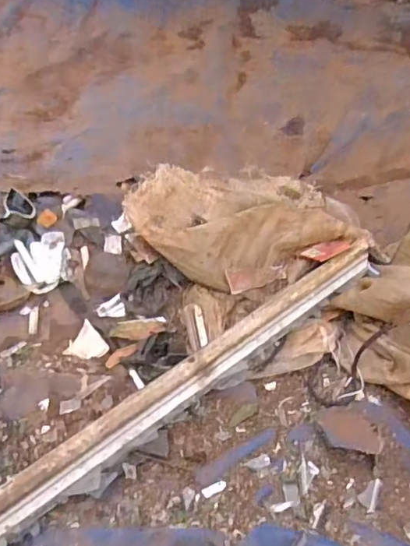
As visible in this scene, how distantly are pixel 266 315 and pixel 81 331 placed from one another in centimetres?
26.2

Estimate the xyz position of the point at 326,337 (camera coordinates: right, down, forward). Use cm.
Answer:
(16.8, 8.9, 69.0)

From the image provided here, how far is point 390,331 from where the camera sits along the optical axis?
65.9 centimetres

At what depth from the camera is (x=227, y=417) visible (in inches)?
25.24

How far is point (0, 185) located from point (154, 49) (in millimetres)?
676

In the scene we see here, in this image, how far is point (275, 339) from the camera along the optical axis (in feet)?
2.275

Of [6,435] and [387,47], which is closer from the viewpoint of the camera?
[6,435]

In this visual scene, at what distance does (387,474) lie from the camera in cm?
57.7

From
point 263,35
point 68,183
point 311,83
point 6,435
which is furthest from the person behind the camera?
point 263,35

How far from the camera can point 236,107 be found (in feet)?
3.878

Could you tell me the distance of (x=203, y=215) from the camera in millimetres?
814

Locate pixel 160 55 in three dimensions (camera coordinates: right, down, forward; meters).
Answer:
(-0.107, -0.549, 1.390)

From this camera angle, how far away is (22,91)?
4.166 ft

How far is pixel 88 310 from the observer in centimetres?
77.1

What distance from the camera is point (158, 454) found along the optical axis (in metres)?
0.611

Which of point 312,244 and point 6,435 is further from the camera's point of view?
point 312,244

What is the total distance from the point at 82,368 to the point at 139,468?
0.170m

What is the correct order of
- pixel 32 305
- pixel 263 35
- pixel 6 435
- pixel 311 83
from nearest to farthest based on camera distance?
pixel 6 435 < pixel 32 305 < pixel 311 83 < pixel 263 35

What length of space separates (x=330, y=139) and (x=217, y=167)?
0.274m

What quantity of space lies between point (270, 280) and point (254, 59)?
0.805m

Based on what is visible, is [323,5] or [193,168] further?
[323,5]

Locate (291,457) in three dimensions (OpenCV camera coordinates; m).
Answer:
(0.103, 0.221, 0.591)

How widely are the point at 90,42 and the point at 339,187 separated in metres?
0.876
